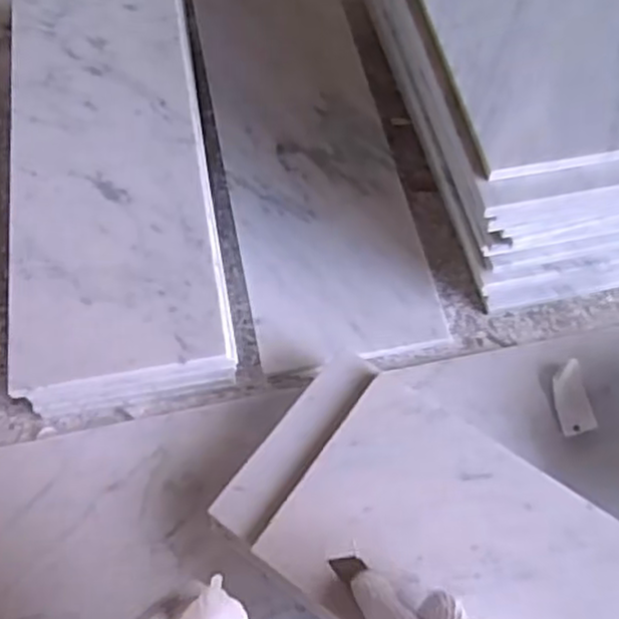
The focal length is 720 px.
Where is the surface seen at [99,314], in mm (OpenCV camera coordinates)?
(-151, 4, 516)

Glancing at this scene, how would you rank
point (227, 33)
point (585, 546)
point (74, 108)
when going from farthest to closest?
point (227, 33) > point (74, 108) > point (585, 546)

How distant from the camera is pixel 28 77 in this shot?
2.072ft

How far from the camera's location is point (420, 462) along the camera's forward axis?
48.6 cm

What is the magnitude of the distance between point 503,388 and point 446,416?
77 mm

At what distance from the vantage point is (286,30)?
29.42 inches

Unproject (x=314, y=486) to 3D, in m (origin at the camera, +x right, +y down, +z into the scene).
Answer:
(0.003, 0.119, 0.484)

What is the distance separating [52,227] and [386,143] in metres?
0.311

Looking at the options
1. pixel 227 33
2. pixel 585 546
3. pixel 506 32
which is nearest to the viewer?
pixel 585 546

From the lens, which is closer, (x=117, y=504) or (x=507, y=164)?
(x=507, y=164)

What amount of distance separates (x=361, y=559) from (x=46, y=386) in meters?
0.242

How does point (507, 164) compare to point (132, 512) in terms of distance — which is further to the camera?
point (132, 512)

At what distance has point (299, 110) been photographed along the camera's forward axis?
2.288 feet

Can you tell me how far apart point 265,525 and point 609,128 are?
341 mm

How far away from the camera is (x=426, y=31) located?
1.731 ft

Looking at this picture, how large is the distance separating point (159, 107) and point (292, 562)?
38.9 cm

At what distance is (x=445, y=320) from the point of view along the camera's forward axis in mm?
594

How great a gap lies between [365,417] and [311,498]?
0.067 m

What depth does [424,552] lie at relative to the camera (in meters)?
0.459

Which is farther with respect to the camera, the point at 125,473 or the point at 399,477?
the point at 125,473

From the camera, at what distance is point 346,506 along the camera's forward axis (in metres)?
0.475

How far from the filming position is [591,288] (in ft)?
1.981

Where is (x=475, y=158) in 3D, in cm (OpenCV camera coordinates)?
(10.9, -9.9, 47.7)
